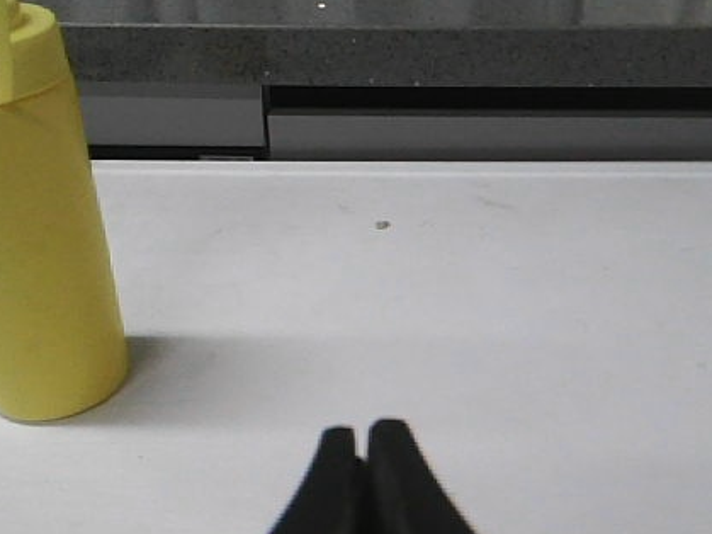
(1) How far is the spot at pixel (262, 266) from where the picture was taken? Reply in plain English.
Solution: 0.471 m from the camera.
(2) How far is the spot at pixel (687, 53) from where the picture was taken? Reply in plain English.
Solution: 0.527 m from the camera.
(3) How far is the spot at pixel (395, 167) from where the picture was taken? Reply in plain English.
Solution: 0.578 m from the camera.
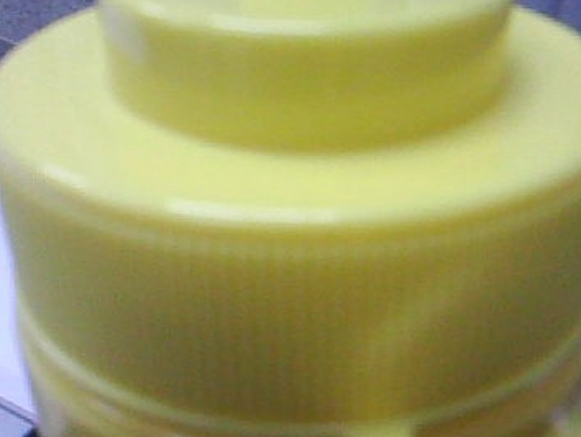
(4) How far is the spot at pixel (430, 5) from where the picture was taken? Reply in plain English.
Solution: 0.066 m from the camera.
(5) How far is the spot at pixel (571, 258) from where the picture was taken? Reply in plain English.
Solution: 0.067 m from the camera.
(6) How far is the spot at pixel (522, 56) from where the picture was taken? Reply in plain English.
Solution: 0.078 m from the camera.
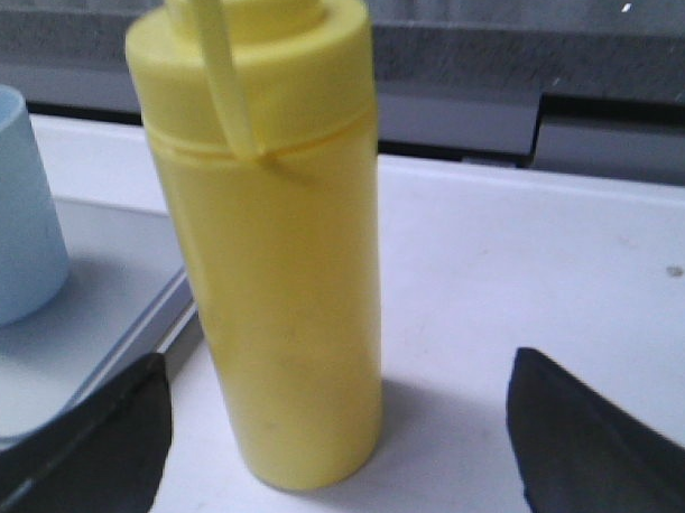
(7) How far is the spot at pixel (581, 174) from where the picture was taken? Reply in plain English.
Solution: 0.394 m from the camera.
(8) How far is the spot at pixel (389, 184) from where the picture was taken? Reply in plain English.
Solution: 0.393 m from the camera.
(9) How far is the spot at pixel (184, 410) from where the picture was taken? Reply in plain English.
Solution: 0.250 m from the camera.
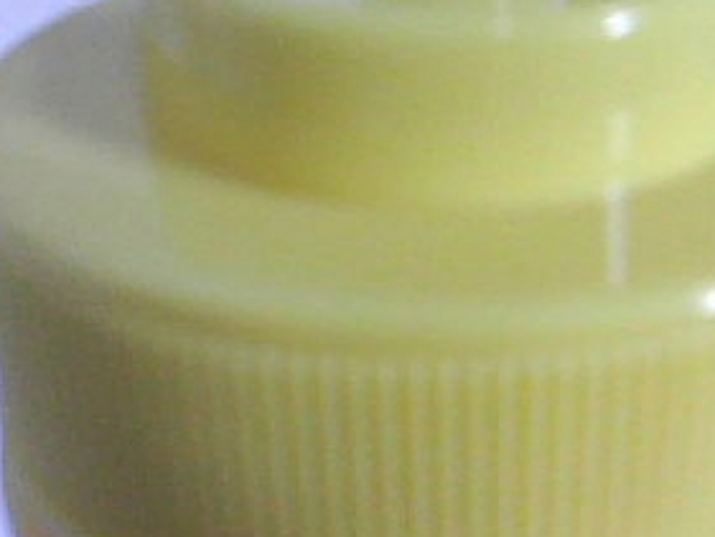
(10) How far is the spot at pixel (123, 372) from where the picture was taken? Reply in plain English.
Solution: 0.063 m from the camera.
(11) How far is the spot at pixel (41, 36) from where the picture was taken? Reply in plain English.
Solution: 0.085 m from the camera.
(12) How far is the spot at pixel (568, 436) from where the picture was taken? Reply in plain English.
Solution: 0.059 m from the camera.
